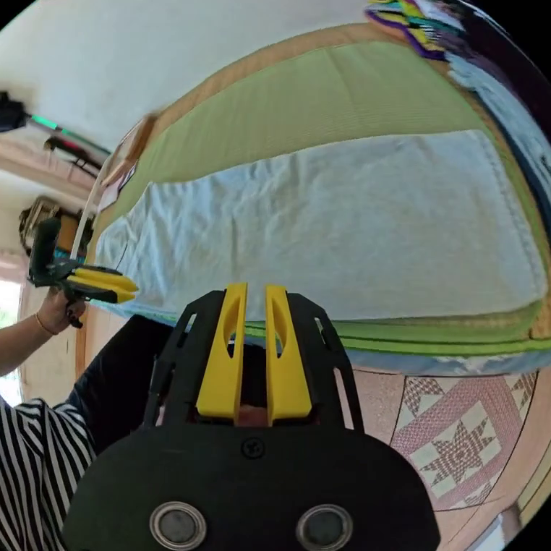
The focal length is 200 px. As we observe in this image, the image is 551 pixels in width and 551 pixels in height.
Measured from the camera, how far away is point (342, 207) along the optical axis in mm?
206

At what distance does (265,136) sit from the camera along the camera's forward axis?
0.306 metres

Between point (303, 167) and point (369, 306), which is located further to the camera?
point (303, 167)

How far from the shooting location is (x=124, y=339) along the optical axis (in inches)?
13.50

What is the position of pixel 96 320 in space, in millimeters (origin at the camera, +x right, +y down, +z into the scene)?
(-1979, 468, 1644)

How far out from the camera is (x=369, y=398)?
1.771 feet

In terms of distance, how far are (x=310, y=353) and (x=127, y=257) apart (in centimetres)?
50.0

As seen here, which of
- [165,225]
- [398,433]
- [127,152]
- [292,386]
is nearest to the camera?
[292,386]

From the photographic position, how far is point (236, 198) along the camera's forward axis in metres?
0.282

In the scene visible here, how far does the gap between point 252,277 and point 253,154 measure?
0.218m

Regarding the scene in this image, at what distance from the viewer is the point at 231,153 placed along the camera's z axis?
0.335m

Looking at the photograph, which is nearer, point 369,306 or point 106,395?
point 369,306

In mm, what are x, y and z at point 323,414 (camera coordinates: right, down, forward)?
(17, 45, 55)

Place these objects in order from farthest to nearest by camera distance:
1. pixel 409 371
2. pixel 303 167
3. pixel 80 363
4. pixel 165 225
1. pixel 80 363
2. pixel 165 225
3. pixel 303 167
4. pixel 409 371

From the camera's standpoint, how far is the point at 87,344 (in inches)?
66.15

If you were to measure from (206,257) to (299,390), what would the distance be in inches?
9.64

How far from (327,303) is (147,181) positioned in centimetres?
61.6

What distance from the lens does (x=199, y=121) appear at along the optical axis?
448 millimetres

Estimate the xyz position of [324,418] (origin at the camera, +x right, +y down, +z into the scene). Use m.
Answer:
(0.017, 0.045, 0.054)

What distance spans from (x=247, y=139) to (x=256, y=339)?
0.339m

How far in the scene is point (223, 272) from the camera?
0.251 metres

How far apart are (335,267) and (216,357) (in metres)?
0.153

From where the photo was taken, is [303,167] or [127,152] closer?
[303,167]
